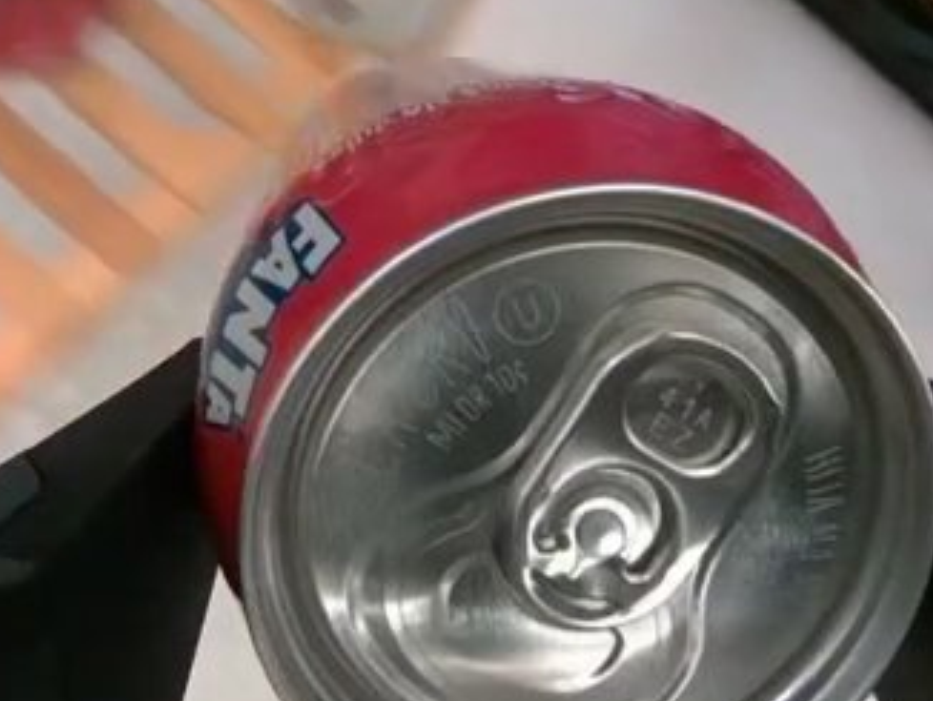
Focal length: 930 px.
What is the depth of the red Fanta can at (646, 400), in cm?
7.7
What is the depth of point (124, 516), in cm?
6.8
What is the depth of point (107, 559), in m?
0.07
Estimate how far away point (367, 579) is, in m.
0.07
